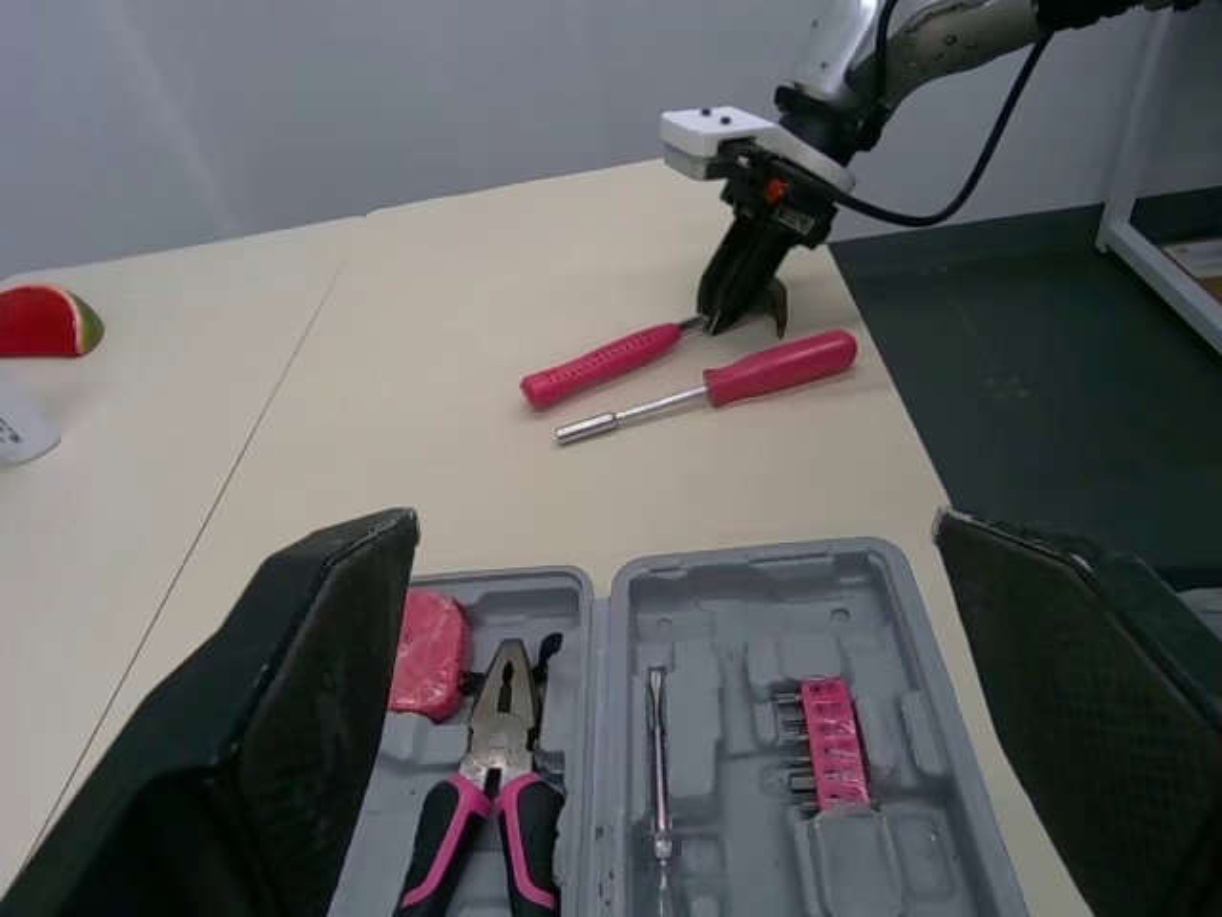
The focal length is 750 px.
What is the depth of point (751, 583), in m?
0.312
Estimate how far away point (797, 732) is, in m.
0.264
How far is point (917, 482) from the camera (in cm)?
35.7
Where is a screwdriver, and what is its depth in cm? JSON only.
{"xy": [791, 363], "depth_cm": 41.3}
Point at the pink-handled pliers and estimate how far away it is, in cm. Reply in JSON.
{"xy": [503, 726], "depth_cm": 28.3}
